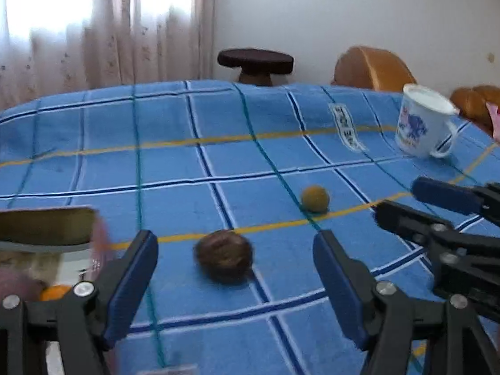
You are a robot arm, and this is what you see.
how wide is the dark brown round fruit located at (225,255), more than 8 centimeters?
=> No.
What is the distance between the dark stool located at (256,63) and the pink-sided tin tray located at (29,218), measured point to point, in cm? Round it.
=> ~195 centimeters.
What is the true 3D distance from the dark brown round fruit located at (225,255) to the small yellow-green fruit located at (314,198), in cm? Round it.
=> ~11 centimeters.
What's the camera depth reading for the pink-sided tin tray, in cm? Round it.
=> ~17 centimeters.
